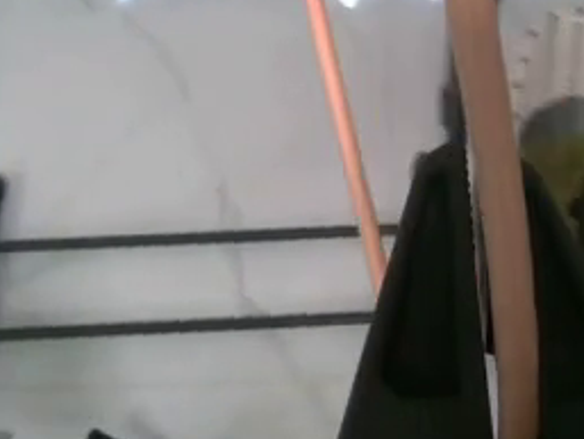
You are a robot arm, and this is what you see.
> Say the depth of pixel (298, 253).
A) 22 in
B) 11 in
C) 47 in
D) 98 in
C
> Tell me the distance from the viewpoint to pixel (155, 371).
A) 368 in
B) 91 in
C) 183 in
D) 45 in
D
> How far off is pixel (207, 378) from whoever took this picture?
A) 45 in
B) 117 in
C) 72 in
A
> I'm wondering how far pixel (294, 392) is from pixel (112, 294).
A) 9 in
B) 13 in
B
